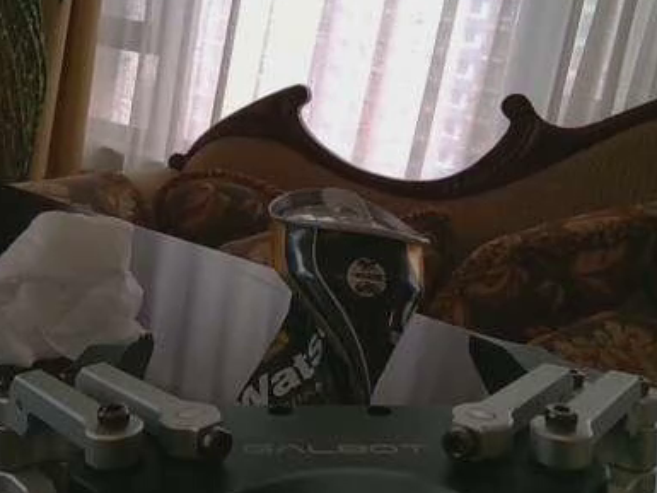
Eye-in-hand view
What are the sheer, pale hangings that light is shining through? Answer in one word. Curtains
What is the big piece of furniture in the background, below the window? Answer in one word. Sofa
which one closer to camera, the paper ball located at [55, 285] or the point at [292, 41]? Answer in a sentence. In this photo, of the paper ball located at [55, 285] and the point at [292, 41], the one closer to the camera is the paper ball located at [55, 285].
In three-dimensional space, how far apart are the point at [553, 335] and the paper ball located at [55, 285]? (Unit: m) Answer in a sentence. The distance separating the point at [553, 335] and the paper ball located at [55, 285] is roughly 1.11 m.
How far does the point at [120, 16] lie from the point of view of this shot? (Unit: m) Answer in a sentence. The point at [120, 16] appears at a camera distance of 2.59 m.
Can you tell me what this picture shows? A robot gripper is facing a crushed dark can and a crumpled white wad on a pale surface, with an ornate carved sofa and a bright curtained window behind them.
please estimate depth for the point at [468, 96]
(Unit: m) Answer in a sentence. From the lens, the point at [468, 96] is about 2.16 m away.
